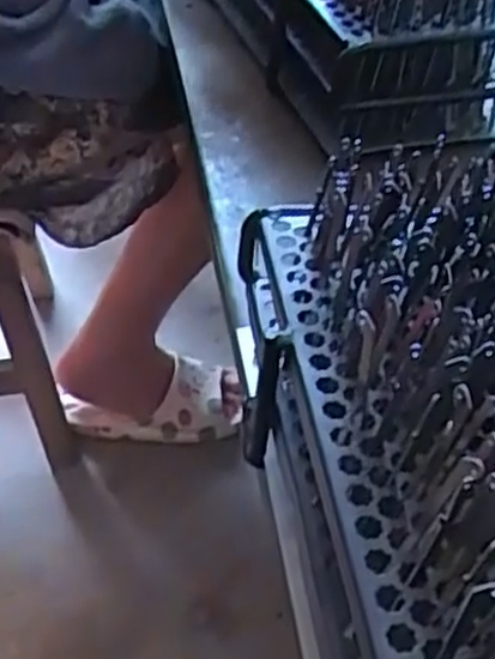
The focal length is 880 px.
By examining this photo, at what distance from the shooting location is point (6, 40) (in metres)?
0.677

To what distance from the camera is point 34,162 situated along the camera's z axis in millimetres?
742

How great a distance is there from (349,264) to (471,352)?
84mm

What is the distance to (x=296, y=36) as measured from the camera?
568 millimetres

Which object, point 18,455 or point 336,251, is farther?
point 18,455

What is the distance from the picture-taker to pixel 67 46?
71.5 centimetres

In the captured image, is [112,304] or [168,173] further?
[112,304]

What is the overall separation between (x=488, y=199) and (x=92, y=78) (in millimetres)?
477

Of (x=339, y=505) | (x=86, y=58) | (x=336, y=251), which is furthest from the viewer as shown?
(x=86, y=58)

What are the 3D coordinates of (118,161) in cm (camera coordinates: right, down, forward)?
(-11.6, -15.1, 78.6)

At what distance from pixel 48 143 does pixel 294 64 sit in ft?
0.813

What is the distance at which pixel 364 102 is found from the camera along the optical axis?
1.731 feet

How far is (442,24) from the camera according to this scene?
1.732 ft

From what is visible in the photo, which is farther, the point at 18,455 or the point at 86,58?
the point at 18,455

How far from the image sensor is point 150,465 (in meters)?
1.018

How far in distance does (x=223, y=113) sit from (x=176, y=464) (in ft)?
1.713

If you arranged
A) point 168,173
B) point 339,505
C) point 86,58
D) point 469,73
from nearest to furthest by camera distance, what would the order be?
point 339,505, point 469,73, point 86,58, point 168,173

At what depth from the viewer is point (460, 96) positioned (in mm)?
560

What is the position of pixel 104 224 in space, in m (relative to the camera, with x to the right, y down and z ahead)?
(-0.134, -0.099, 0.830)

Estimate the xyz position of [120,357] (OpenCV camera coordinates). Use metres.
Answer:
(-0.149, 0.033, 1.038)

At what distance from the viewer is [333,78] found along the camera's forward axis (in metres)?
0.520

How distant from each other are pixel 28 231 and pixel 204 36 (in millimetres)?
257

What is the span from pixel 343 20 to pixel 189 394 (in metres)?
0.575
